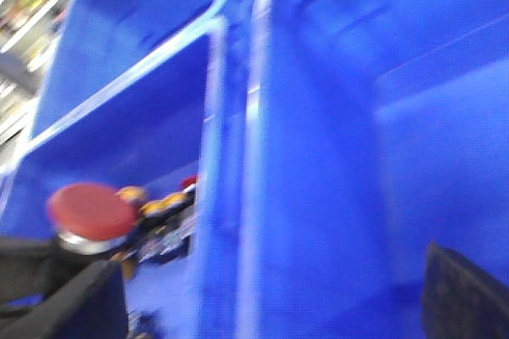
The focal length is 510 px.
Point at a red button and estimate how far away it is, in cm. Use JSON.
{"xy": [87, 209], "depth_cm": 23.4}
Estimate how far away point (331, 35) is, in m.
0.46
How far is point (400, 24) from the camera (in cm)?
44.7
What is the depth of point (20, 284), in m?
0.24
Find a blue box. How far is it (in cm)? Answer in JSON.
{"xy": [424, 102], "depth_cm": 45.5}
